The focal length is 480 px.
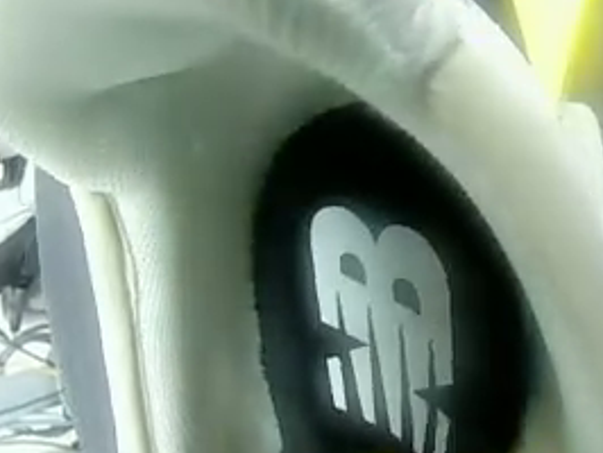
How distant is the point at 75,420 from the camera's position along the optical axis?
202mm

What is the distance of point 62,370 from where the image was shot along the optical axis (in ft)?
0.677

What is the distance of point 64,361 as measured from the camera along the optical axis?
0.673 ft

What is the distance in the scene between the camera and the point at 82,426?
0.654 feet

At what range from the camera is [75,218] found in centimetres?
20.1

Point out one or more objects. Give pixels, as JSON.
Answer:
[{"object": "black insole", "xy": [384, 327]}]

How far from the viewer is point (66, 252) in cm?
20.4

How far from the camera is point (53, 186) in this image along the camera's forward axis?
0.699 feet
